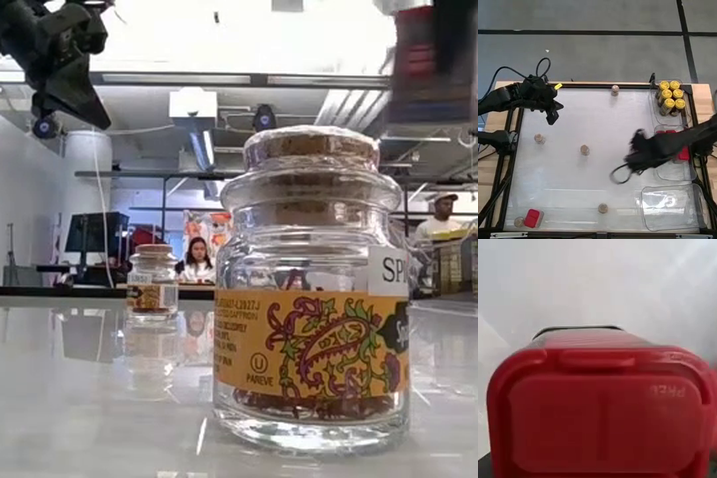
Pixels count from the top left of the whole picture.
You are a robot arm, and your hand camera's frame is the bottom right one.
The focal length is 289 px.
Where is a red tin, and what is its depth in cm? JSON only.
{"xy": [600, 442], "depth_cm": 6.1}
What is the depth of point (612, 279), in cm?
29.3
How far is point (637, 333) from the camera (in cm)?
30.3
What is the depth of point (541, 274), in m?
0.280
